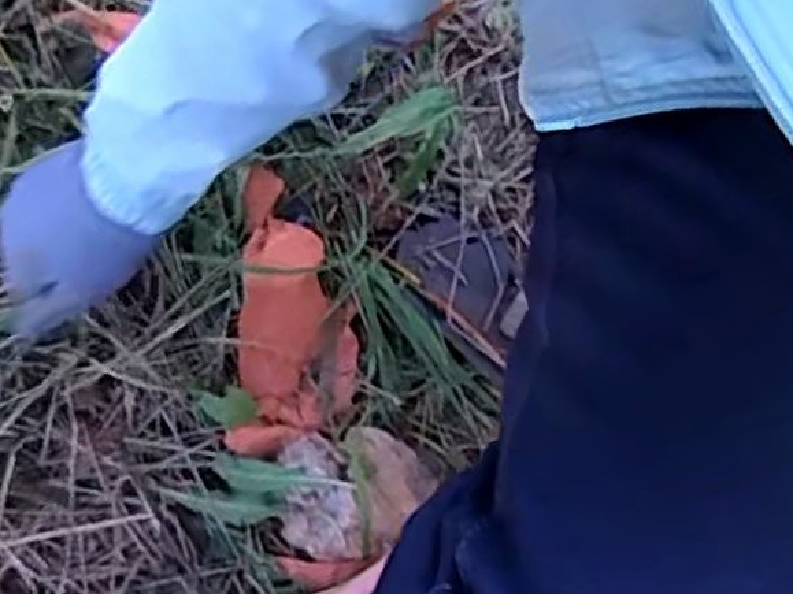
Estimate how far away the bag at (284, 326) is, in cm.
61.9
